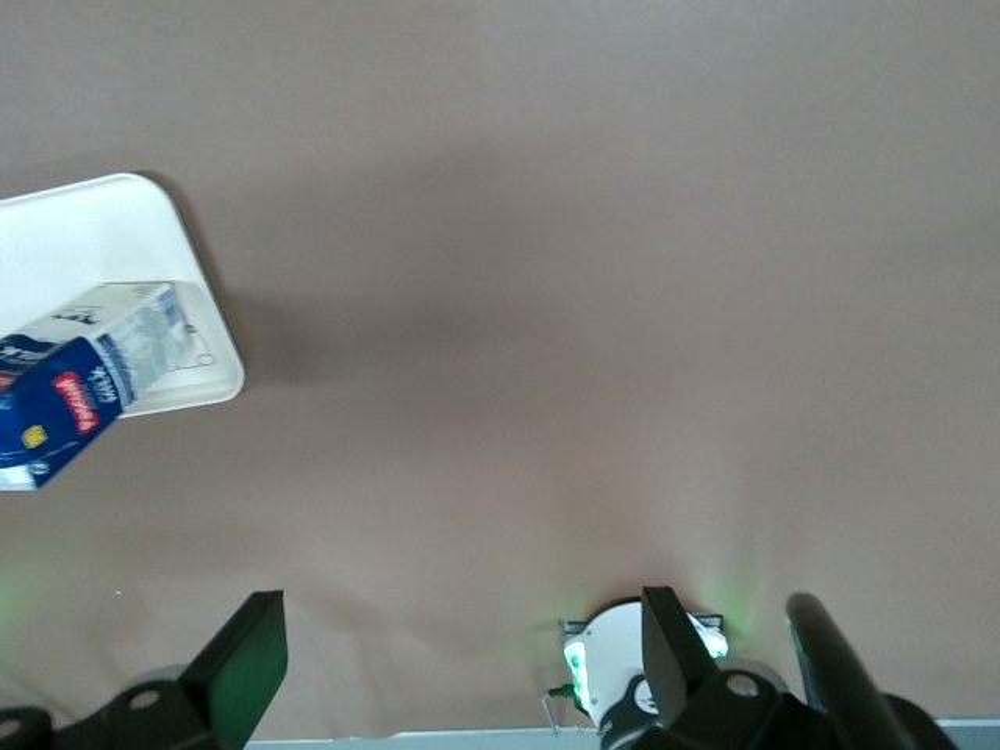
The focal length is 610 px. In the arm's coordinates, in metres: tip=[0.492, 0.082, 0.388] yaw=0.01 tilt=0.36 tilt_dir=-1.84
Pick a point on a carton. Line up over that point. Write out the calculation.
Carton: at (78, 366)
Going straight down, the gripper lands at: (531, 243)
Error right in the image ~ -0.322 m
Error up in the image ~ -0.059 m
Image right, in the arm's axes = (cos(yaw), sin(yaw)) = (cos(0.01), sin(0.01)) = (1.000, 0.010)
Image up, in the arm's axes = (-sin(yaw), cos(yaw)) = (-0.010, 1.000)
Move = error right * image right + error up * image up = -0.322 * (1.000, 0.010) + (-0.059) * (-0.010, 1.000) = (-0.321, -0.062) m
Target = tip + move = (0.492, 0.082) + (-0.321, -0.062) = (0.171, 0.020) m
Distance to move = sqrt((-0.321)**2 + (-0.062)**2) = 0.327 m
Already lined up (within 0.02 m)? 0.327 >= 0.02, so no
